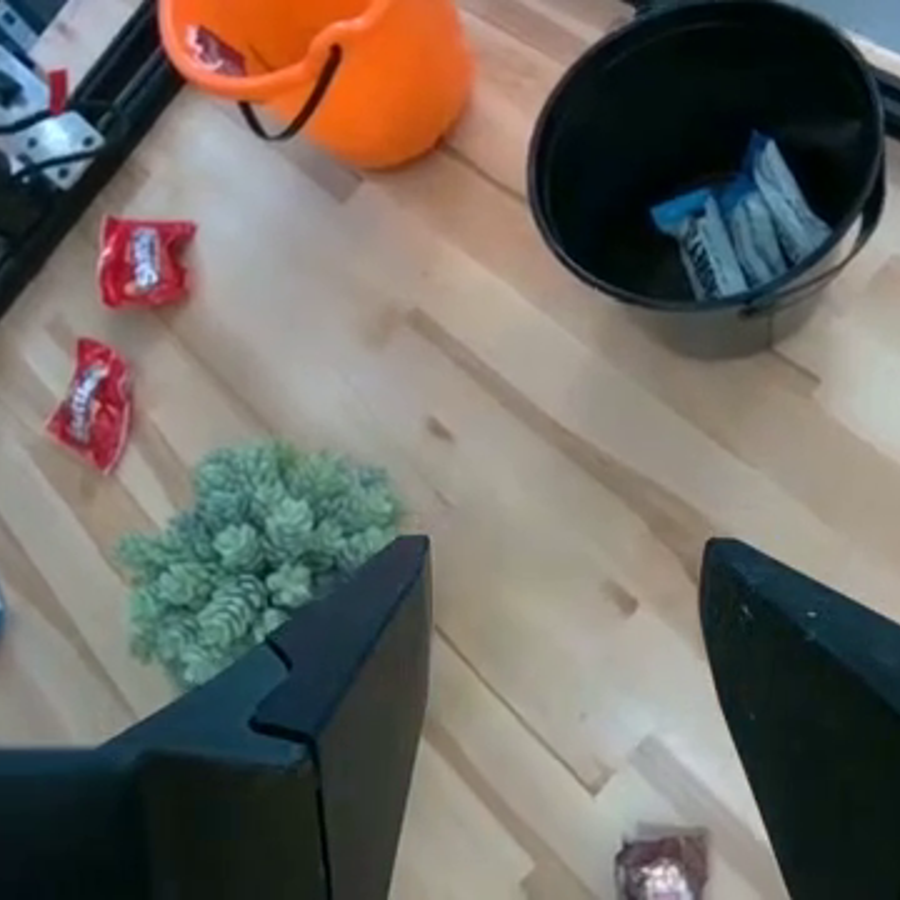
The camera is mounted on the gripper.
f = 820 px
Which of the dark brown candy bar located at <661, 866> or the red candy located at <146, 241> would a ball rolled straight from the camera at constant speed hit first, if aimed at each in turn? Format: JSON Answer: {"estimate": "the dark brown candy bar"}
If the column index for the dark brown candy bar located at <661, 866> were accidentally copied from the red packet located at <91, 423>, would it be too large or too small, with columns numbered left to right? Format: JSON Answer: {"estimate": "too small"}
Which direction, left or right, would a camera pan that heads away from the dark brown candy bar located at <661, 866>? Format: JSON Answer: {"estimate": "left"}
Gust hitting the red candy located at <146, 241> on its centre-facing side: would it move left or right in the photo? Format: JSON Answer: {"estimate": "left"}
